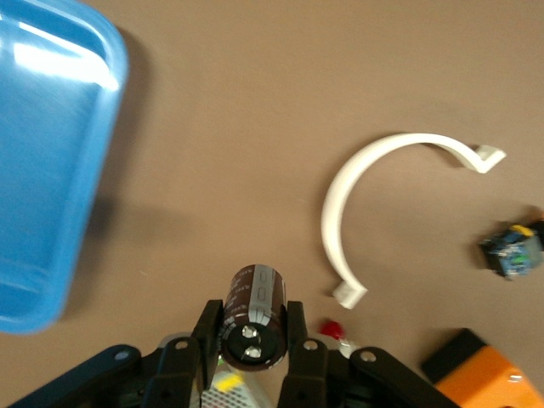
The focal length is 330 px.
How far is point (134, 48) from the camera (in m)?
0.262
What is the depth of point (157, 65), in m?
0.266
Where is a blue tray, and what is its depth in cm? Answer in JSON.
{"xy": [63, 54], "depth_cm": 25.6}
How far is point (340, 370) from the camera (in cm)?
11.1
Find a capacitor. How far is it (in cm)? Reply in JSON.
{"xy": [253, 331], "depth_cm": 13.1}
